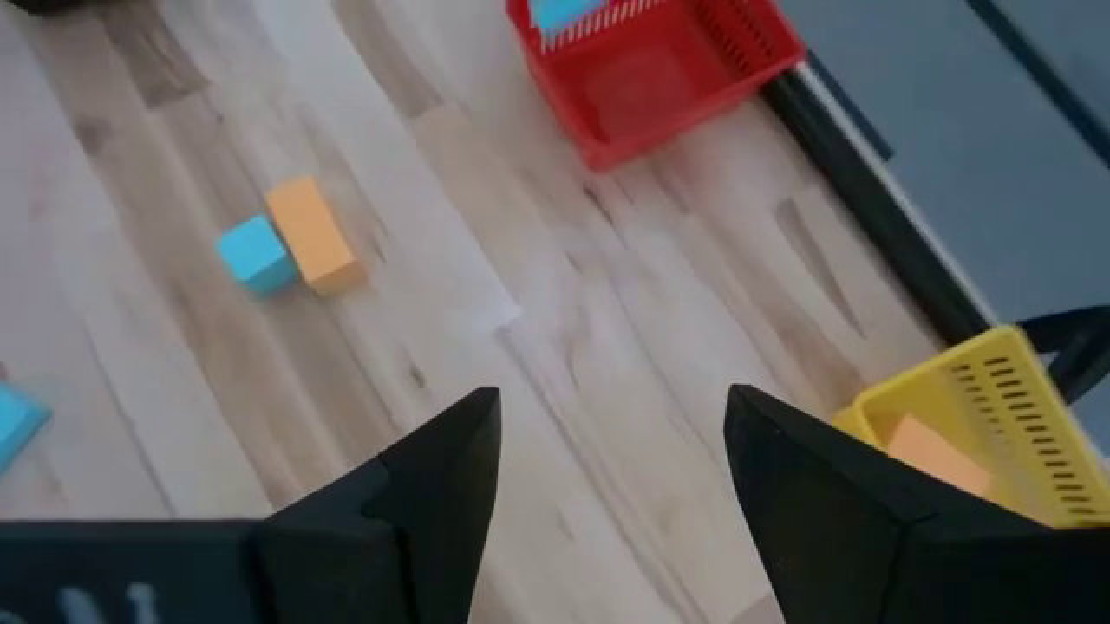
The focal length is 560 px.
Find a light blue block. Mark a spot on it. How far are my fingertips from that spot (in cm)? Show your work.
Where the fingertips would meet: at (617, 413), depth ≈ 10.9 cm
Light blue block: at (255, 257), depth ≈ 30.6 cm
Ahead = object depth - fingertip depth = 30.6 - 10.9 = 19.7 cm
Right of the fingertips ≈ -18.0 cm
Down from the fingertips ≈ -5.2 cm
Straight-line distance = sqrt(ahead^2 + right^2 + down^2) = sqrt(19.7^2 + (-18.0)^2 + (-5.2)^2) = 27.2 cm
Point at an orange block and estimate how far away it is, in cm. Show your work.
Position in the image: (330, 266)
Edges: (284, 184), (343, 289)
Span in pixels = sqrt((343 - 284)^2 + (289 - 184)^2) = 120 px
Real span ≈ 6.8 cm
Distance from the camera = focal length * real span / span in pixels = 560 * 6.8 / 120 = 31.7 cm
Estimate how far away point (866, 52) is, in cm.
144.5
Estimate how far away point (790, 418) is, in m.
0.09
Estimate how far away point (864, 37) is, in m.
1.46
